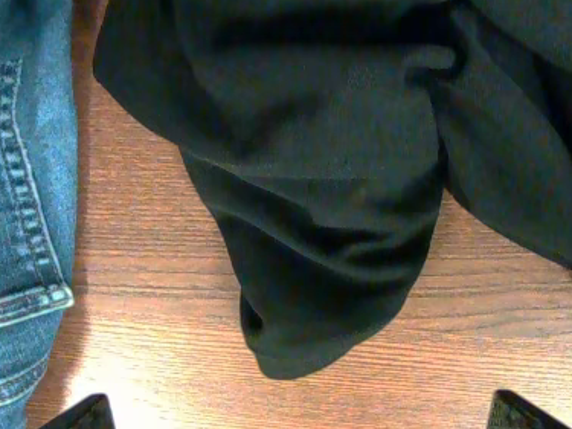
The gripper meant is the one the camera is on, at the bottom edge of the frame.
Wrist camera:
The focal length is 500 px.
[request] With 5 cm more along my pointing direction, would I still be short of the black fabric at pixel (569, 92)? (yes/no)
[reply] yes
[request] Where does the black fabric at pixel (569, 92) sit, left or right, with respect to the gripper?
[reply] right
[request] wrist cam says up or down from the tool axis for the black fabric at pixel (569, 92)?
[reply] up
